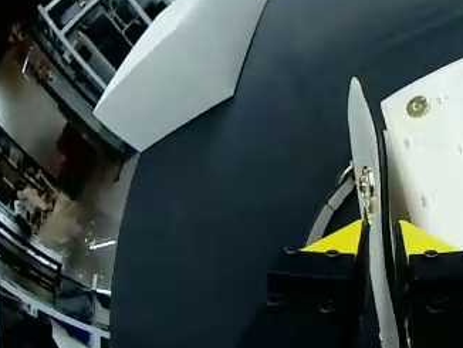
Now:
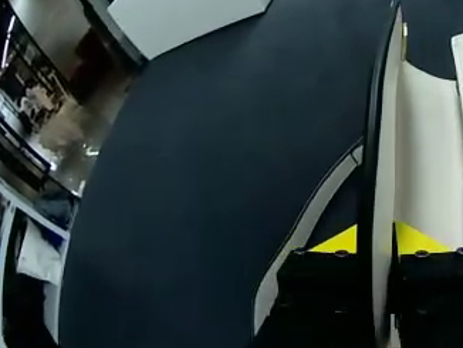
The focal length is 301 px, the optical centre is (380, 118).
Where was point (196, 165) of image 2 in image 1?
[210, 236]
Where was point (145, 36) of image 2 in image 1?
[134, 131]
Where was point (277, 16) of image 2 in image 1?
[245, 95]
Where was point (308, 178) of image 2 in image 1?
[301, 226]
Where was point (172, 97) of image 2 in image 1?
[172, 183]
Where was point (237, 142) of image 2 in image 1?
[239, 211]
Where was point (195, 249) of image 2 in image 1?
[225, 302]
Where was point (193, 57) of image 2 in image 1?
[181, 144]
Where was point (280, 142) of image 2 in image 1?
[273, 204]
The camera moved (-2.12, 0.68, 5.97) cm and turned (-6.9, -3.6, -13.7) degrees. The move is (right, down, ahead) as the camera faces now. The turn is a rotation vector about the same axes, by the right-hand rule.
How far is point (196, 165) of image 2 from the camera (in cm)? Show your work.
Same point in image 1: (210, 236)
Lens distortion: too large to triangulate
Depth ~ 24.6 cm
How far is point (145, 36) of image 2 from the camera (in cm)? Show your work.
Same point in image 1: (134, 131)
Lens distortion: too large to triangulate
Depth ~ 41.0 cm
